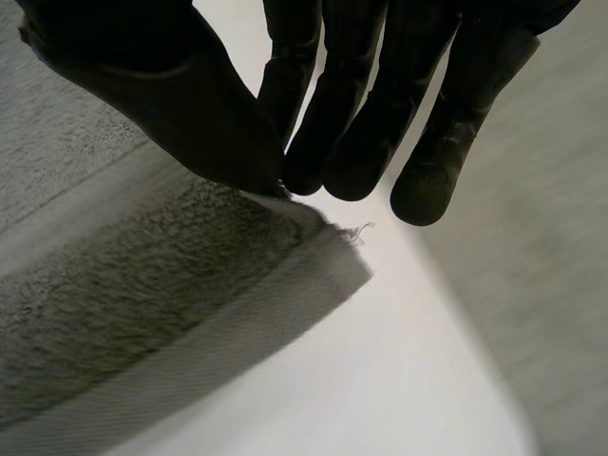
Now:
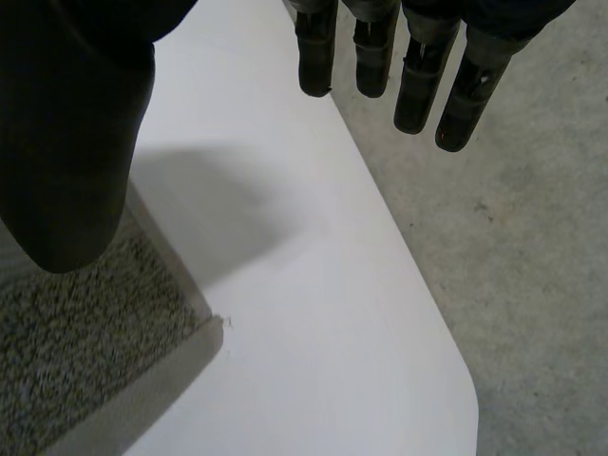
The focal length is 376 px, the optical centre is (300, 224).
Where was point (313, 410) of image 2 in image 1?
[358, 435]
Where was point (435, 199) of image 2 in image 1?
[480, 264]
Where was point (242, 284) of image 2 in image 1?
[307, 343]
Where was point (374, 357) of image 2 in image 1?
[415, 401]
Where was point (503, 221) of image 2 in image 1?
[543, 284]
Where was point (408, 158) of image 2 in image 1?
[453, 229]
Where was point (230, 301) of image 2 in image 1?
[299, 355]
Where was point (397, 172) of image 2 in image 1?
[445, 241]
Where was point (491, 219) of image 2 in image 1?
[532, 282]
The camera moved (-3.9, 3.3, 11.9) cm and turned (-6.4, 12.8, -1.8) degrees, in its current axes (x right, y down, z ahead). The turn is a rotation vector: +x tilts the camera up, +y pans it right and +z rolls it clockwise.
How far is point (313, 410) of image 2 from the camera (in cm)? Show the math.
Same point in image 1: (358, 435)
Lens distortion: small
Corrected for the turn = (358, 435) rotated by (6.4, -12.8, 1.8) degrees = (267, 382)
Shift in x = 267 − 313 = -46 px
Pixels from centre = 267 − 300 = -33 px
Depth = (focal length × move right − pixels from centre × move ahead) / shift = (376 × (-3.9) − (-33) × 11.9) / (-46) = (-1466.4 − (-392.7)) / (-46) = -1073.7 / (-46) = 23.3 cm
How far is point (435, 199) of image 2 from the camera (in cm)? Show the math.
Same point in image 1: (480, 264)
Lens distortion: small
Corrected for the turn = (480, 264) rotated by (6.4, -12.8, 1.8) degrees = (384, 224)
Shift in x = 384 − 435 = -51 px
Pixels from centre = 384 − 300 = 84 px
Depth = (focal length × move right − pixels from centre × move ahead) / shift = (376 × (-3.9) − 84 × 11.9) / (-51) = (-1466.4 − 999.6) / (-51) = -2466 / (-51) = 48.4 cm
